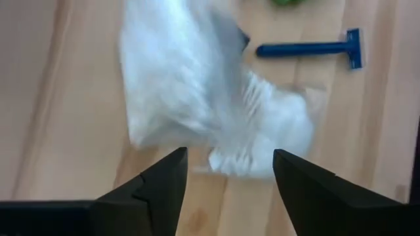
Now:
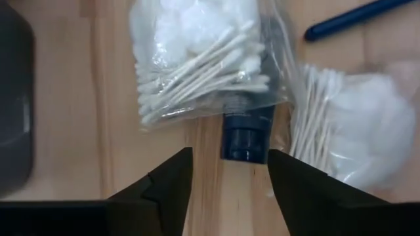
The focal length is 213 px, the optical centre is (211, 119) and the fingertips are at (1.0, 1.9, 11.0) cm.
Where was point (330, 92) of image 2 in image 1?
[262, 96]
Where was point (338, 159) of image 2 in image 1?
[257, 149]
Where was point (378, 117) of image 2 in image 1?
[289, 125]
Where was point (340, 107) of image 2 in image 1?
[266, 110]
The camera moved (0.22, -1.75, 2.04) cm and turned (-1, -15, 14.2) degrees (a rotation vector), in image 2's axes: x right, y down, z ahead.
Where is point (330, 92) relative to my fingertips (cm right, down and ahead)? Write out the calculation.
Same point in image 1: (262, 96)
Lens distortion: small
With the camera's turn undone = (262, 96) rotated by (1, 15, -14.2) degrees = (317, 69)
Parallax in y = 69 - 92 = -23 px
Pixels from centre = 69 - 119 = -50 px
Depth = (focal length · move down - pixels from centre · move ahead) / parallax = (213 · (-1.75) - (-50) · 2.04) / (-23) = (-372.75 - (-102)) / (-23) = -270.75 / (-23) = 11.8 cm
Right of the camera = (x - centre x) · depth / focal length = (330 - 211) · 11.8 / 213 = 6.6 cm
Down from the camera = (y - centre y) · depth / focal length = (92 - 119) · 11.8 / 213 = -1.5 cm
From the fingertips = (right, down, depth) - fingertips = (6.6, -1.5, 11.8) - (1.0, 1.9, 11.0) = (5.6, -3.4, 0.8) cm
Between the fingers? no
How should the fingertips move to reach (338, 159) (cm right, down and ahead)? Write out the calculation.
Same point in image 1: (257, 149)
Lens distortion: small
With the camera's turn undone = (257, 149) rotated by (1, 15, -14.2) degrees = (326, 127)
Parallax in y = 127 - 159 = -32 px
Pixels from centre = 127 - 119 = 8 px
Depth = (focal length · move down - pixels from centre · move ahead) / parallax = (213 · (-1.75) - 8 · 2.04) / (-32) = (-372.75 - 16.32) / (-32) = -389.07 / (-32) = 12.2 cm
Right of the camera = (x - centre x) · depth / focal length = (338 - 211) · 12.2 / 213 = 7.3 cm
Down from the camera = (y - centre y) · depth / focal length = (159 - 119) · 12.2 / 213 = 2.3 cm
From the fingertips = (right, down, depth) - fingertips = (7.3, 2.3, 12.2) - (1.0, 1.9, 11.0) = (6.3, 0.4, 1.2) cm
Between the fingers? no
